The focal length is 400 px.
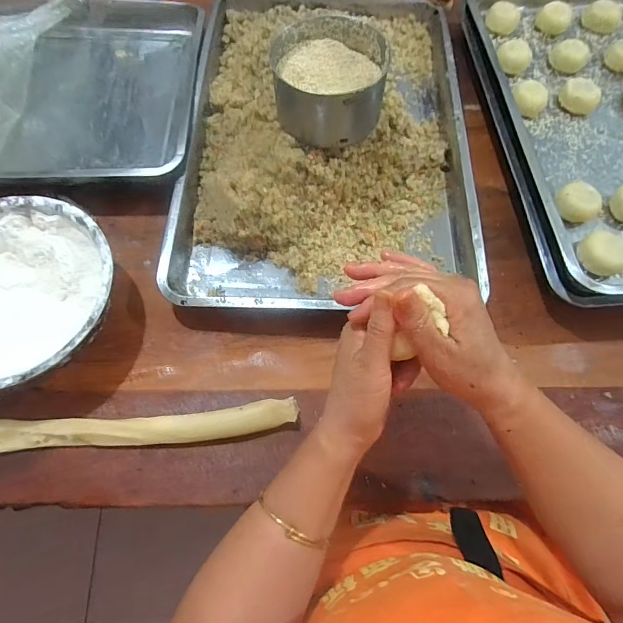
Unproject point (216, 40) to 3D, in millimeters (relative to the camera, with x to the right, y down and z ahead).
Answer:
(-154, -437, 645)

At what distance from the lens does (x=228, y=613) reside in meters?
0.280

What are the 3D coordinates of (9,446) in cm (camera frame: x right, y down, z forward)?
(-32.2, 14.4, 42.6)

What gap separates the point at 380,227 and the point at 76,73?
56.7cm

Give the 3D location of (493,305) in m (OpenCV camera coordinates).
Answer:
(0.231, -0.008, 0.518)

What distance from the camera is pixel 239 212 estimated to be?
48.1 cm

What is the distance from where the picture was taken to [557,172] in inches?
22.38

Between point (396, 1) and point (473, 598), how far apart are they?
2.803 feet

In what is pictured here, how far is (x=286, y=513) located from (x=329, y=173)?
1.259 feet

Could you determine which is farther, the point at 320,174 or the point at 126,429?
the point at 320,174

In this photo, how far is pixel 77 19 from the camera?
27.12 inches

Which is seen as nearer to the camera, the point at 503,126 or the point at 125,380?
the point at 125,380

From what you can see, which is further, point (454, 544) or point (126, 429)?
point (126, 429)

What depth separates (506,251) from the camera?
21.60 inches

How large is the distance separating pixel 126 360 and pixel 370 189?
38.2cm

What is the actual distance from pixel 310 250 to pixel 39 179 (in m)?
0.386

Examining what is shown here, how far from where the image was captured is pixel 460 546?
374mm

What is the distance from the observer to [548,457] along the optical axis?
29.7 centimetres

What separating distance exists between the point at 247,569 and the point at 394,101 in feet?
2.115

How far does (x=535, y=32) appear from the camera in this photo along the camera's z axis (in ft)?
2.265

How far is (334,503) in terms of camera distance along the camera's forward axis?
0.310 metres

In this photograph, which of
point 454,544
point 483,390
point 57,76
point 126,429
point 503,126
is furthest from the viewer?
point 57,76

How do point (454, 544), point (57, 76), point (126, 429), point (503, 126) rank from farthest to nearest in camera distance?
point (57, 76), point (503, 126), point (126, 429), point (454, 544)
